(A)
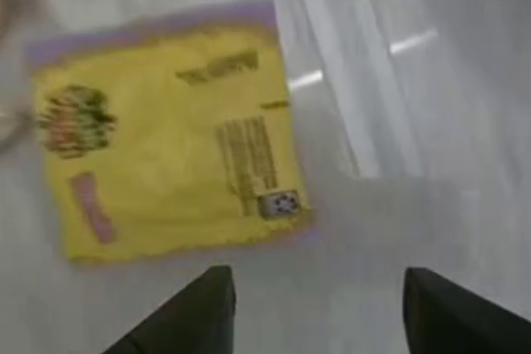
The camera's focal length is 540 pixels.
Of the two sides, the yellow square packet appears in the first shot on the left.
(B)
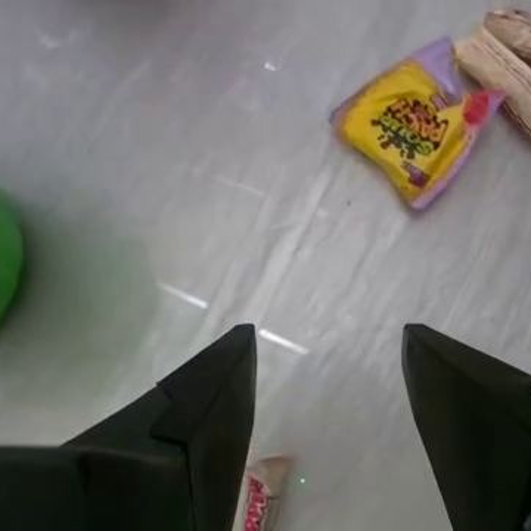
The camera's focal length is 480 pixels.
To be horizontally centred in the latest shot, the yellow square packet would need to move left.
